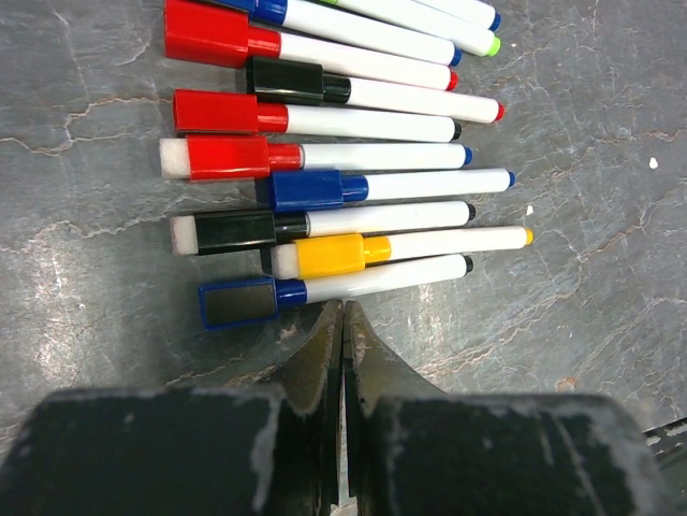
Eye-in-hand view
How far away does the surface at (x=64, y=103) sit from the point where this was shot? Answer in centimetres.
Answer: About 11.6 cm from the camera.
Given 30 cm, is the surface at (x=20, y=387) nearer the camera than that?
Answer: Yes
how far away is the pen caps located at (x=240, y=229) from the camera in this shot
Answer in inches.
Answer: It's about 5.0 in away.
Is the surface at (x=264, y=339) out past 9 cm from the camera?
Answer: Yes
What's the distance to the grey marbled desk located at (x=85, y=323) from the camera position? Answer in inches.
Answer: It's about 4.7 in away.
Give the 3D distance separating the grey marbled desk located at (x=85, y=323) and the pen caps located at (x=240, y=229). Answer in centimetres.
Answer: Just about 5.2 cm.
